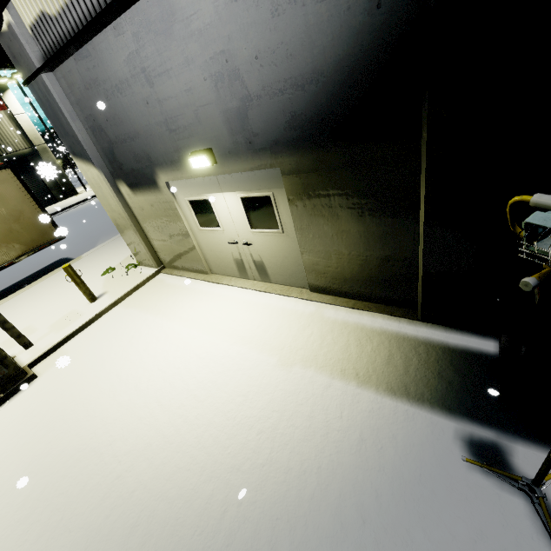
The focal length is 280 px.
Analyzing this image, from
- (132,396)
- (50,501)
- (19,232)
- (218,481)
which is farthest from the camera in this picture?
(19,232)

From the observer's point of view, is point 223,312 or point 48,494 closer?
point 48,494

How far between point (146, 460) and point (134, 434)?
0.50m

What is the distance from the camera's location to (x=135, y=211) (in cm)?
741

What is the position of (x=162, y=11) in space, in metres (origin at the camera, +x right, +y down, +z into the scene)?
(-1.56, -3.63, 3.83)

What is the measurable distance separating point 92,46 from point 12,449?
6828 millimetres

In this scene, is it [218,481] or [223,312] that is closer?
[218,481]

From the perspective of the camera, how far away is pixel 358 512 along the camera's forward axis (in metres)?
2.69

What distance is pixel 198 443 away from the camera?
3684mm

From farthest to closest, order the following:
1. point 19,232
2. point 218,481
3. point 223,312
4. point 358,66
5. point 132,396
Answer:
point 19,232, point 223,312, point 132,396, point 218,481, point 358,66

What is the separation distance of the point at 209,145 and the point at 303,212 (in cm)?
201

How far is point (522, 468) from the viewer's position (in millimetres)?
2651

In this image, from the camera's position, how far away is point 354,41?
2.94 meters

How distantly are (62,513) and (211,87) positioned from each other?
5.99 meters

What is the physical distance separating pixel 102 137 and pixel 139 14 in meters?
3.01

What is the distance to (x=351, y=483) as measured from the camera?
2.90 metres

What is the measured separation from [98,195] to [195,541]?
781 centimetres

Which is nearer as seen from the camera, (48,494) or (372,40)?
(372,40)

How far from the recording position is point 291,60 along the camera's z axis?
3.35 meters

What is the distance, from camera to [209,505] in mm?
3068

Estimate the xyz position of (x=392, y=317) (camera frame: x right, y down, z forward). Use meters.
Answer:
(1.92, 0.69, 4.58)

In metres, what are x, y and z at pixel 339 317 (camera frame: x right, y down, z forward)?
(1.12, 0.74, 4.89)

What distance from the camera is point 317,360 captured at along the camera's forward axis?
168 inches
